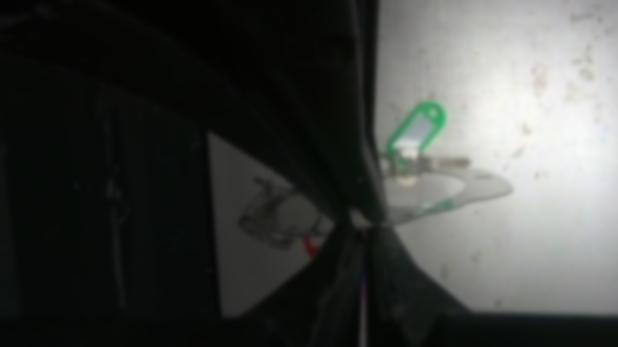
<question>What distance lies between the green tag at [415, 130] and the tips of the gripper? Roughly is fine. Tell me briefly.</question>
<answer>191 mm, roughly.</answer>
